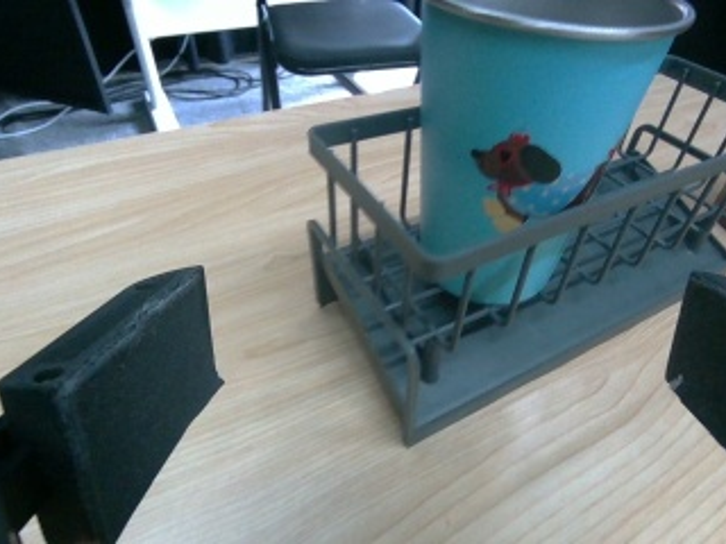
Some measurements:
**Going by depth from the camera, is the surface at (187, 261) the nearer one relative to the teal cup @ (532, 141)?**
nope

**From this vantage point, how far off is the surface at (350, 477)? In centimetres, please. Just the number.**
19.9

**Is the surface at (112, 60) out past 100 cm from the camera?**
yep

**Estimate depth: the surface at (87, 202). In centimetres, please. Just the number.**
33.4

